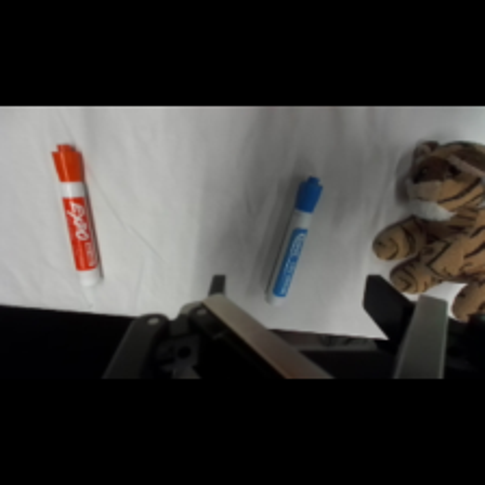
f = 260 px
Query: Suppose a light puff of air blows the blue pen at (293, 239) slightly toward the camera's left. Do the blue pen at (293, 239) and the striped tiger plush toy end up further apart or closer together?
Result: Further apart
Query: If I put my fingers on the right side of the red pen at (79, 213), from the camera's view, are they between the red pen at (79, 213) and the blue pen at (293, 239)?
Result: Yes
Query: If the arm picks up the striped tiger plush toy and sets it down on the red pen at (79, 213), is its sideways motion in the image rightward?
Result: No
